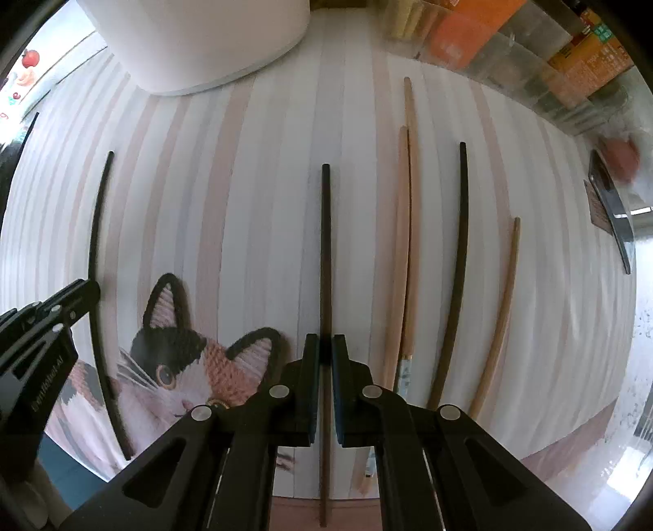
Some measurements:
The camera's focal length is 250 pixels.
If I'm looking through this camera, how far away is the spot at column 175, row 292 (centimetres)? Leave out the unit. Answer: 12
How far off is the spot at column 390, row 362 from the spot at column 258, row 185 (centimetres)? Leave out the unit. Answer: 11
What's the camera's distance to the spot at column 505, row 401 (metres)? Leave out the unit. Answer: 0.12
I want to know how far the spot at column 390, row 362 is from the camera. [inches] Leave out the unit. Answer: 5
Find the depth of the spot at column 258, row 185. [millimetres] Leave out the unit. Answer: 120
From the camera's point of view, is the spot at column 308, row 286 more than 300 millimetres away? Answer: no
